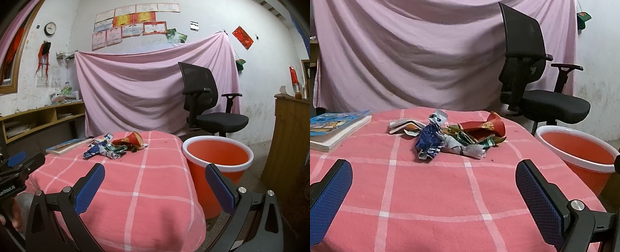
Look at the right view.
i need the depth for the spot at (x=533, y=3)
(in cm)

Around 118.0 cm.

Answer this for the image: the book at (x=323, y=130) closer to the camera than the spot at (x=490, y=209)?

no

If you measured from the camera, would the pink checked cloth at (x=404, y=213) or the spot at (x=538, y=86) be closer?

That's the pink checked cloth at (x=404, y=213).

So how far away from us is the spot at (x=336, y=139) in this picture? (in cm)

Around 28.7 cm.

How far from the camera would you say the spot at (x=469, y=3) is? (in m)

The spot at (x=469, y=3) sits about 1.068 m away.

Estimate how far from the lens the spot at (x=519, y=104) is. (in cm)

92.3 cm from the camera.

